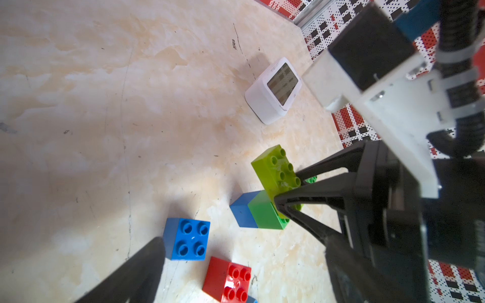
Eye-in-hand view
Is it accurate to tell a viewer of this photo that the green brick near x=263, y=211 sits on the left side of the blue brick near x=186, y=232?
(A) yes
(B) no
B

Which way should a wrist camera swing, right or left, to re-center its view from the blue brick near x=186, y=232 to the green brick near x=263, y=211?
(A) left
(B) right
B

